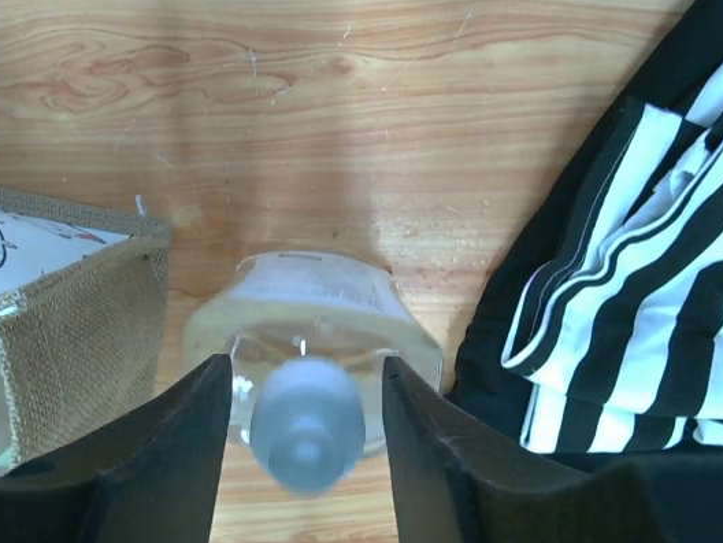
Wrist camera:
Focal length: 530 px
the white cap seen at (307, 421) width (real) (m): 0.03
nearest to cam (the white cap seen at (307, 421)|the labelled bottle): white cap
